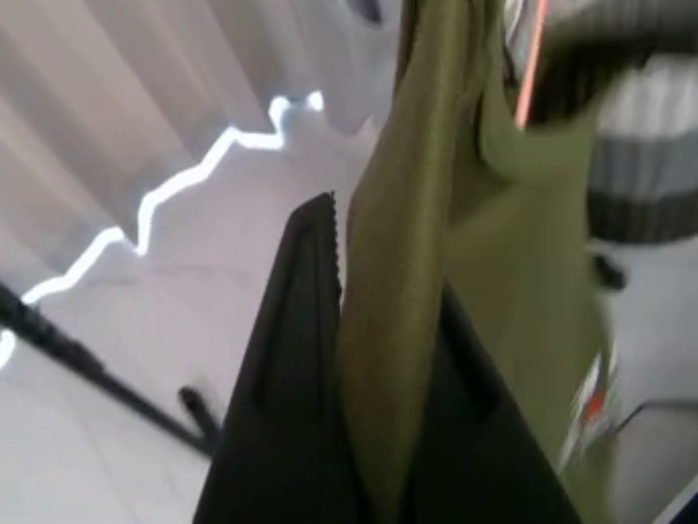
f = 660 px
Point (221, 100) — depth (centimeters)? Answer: roughly 154.4 centimeters
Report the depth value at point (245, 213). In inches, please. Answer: roughly 59.7 inches
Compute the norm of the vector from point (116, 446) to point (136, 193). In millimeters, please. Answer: roughly 596 millimeters
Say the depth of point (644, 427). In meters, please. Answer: roughly 0.845 meters
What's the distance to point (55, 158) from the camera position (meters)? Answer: roughly 1.323 meters
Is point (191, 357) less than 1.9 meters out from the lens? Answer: yes
